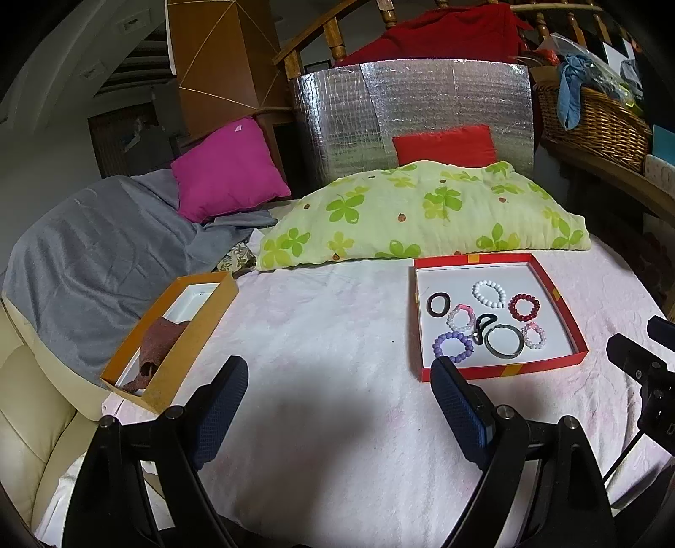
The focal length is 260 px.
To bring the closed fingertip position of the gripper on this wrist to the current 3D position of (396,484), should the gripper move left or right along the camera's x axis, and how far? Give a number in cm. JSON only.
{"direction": "right", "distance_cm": 6.6}

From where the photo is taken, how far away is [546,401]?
23.0 cm

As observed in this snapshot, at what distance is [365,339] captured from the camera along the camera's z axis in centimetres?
39.8

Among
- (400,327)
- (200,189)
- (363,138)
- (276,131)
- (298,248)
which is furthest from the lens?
(363,138)

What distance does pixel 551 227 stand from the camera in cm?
44.5

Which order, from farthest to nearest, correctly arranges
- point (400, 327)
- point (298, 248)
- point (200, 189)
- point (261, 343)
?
point (200, 189)
point (298, 248)
point (261, 343)
point (400, 327)

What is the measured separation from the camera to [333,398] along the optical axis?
1.068ft

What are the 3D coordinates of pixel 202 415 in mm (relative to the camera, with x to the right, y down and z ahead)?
(-45, 42, 71)

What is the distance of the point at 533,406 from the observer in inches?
9.13

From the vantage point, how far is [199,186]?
28.55 inches

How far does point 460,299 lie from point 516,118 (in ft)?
2.977

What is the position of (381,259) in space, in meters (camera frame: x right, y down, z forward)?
(0.101, -0.068, 0.585)

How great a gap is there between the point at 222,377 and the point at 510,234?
604 millimetres

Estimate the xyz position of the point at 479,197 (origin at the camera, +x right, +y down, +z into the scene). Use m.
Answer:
(0.334, -0.217, 0.515)

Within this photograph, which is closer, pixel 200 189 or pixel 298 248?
pixel 298 248

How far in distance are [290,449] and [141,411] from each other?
0.316 meters

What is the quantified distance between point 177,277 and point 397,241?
0.580 metres

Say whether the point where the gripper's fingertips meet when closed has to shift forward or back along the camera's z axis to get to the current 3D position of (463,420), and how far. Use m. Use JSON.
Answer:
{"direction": "back", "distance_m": 0.054}

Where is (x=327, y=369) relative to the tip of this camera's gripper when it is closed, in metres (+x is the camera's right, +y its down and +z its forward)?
(-0.014, 0.082, 0.235)

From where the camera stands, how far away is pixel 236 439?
296mm

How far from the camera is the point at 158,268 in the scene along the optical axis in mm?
593

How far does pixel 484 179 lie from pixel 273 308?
0.709 meters

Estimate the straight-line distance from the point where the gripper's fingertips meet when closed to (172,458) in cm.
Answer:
9.4

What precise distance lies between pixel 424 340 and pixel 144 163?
4.634 metres

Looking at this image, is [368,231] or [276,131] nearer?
[368,231]

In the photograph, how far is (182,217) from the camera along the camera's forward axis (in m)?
0.698

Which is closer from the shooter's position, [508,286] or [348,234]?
[508,286]
